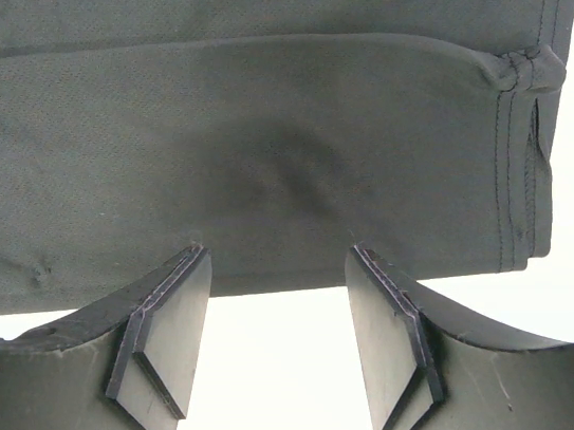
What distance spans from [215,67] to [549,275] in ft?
0.709

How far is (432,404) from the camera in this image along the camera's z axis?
7.0 centimetres

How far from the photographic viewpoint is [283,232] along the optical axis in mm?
200

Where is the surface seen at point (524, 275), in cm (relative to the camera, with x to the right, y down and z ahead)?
(13.4, 3.4, 23.7)

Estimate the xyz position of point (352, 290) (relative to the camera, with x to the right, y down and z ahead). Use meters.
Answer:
(0.022, 0.026, 0.145)

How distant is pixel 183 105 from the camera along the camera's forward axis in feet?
0.567

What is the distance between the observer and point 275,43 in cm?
17.0

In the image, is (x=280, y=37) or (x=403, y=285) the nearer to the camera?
(x=403, y=285)

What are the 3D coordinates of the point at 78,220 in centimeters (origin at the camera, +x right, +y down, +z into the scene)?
(-9.2, 0.2, 18.2)

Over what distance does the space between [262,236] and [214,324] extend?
54mm

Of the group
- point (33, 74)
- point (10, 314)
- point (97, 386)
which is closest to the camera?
point (97, 386)

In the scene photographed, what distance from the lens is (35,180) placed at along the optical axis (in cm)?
17.3

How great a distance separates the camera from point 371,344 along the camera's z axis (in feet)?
0.377

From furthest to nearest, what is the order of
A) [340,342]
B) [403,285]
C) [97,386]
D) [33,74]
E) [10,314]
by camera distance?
[340,342]
[10,314]
[33,74]
[403,285]
[97,386]

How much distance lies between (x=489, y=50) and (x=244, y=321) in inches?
6.88

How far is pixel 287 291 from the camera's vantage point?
0.211 metres

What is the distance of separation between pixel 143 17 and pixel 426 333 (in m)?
0.153

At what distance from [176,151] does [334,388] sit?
0.524 ft

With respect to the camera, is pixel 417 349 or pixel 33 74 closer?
pixel 417 349

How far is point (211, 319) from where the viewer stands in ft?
0.693

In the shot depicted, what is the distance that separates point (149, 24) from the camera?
0.160 meters

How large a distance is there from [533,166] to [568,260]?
2.81 inches
